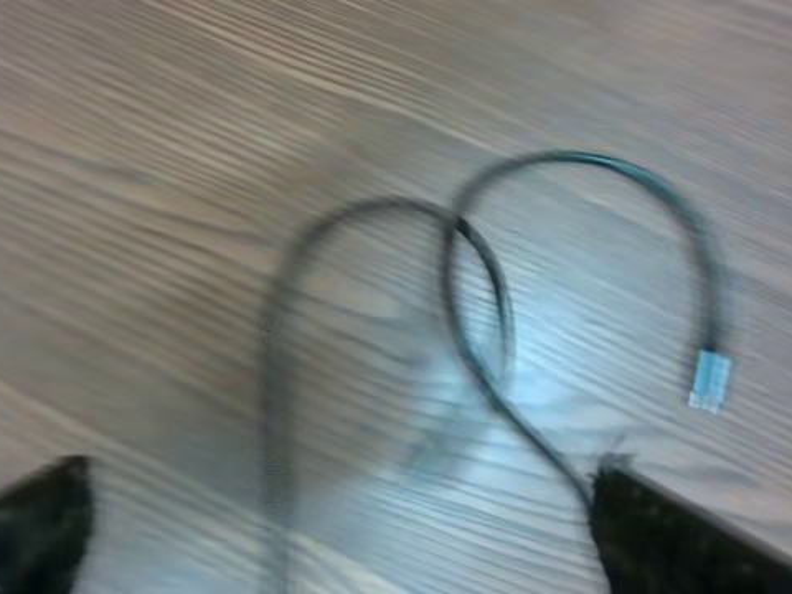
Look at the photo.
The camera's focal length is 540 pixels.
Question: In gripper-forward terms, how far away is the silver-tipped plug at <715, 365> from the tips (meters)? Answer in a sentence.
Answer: The along-axis distance from the fingertips to the silver-tipped plug at <715, 365> works out to 0.152 meters.

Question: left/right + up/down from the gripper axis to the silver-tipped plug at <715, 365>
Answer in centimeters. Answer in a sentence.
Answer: In the gripper's own frame, pointing the fingers straight at the silver-tipped plug at <715, 365> calls for a shift of 18.3 centimeters to the right and 7.4 centimeters down.

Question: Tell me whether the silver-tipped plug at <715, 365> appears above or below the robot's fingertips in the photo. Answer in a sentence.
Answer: The silver-tipped plug at <715, 365> appears above the robot's fingertips in the photo.

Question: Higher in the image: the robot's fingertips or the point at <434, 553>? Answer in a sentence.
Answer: In the image, the robot's fingertips appear higher than the point at <434, 553>.

